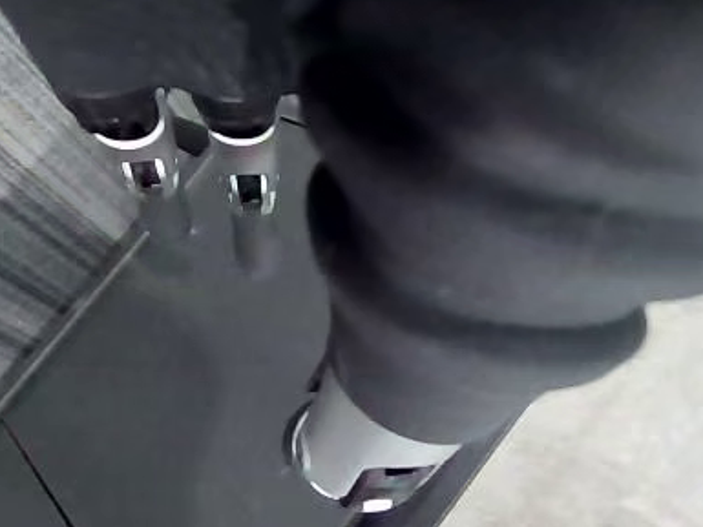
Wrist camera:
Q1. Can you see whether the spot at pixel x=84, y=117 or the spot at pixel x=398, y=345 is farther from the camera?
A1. the spot at pixel x=84, y=117

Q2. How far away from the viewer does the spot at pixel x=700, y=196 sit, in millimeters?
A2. 62 millimetres

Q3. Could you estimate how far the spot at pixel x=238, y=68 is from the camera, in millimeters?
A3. 82 millimetres

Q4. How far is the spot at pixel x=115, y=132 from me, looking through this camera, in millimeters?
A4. 125 millimetres

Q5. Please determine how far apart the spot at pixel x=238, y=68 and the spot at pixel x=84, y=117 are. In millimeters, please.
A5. 49 millimetres

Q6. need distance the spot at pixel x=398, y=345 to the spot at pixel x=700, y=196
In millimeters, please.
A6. 37 millimetres

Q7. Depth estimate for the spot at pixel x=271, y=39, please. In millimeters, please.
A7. 74 millimetres

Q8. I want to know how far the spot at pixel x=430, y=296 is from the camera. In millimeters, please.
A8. 68 millimetres

